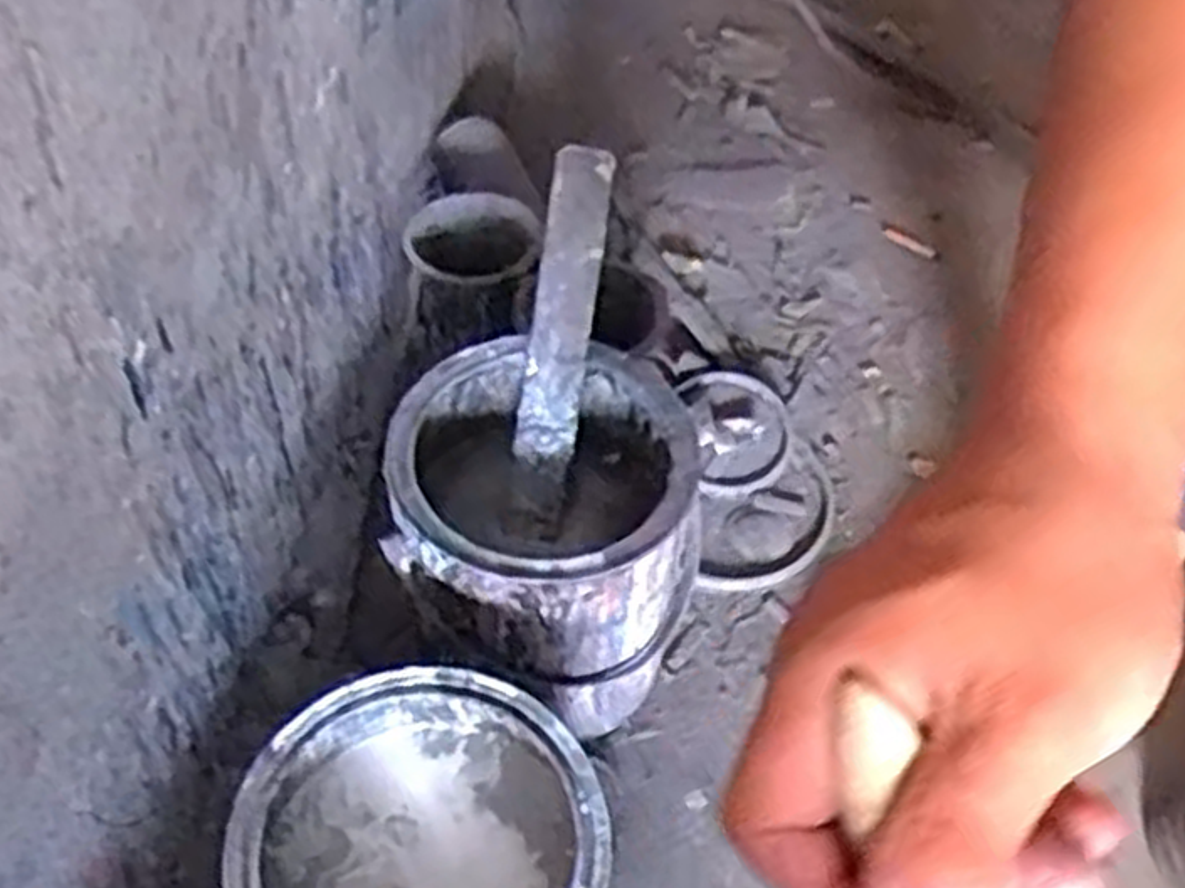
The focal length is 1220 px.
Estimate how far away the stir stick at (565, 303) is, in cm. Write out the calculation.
Opposite edges: (587, 145), (541, 465)
Actual size ≈ 17.7 cm
Apparent size = √((587 - 541)² + (465 - 145)²) = 323 px
Distance = focal length · actual size / apparent size = 1220 · 17.7 / 323 = 66.9 cm
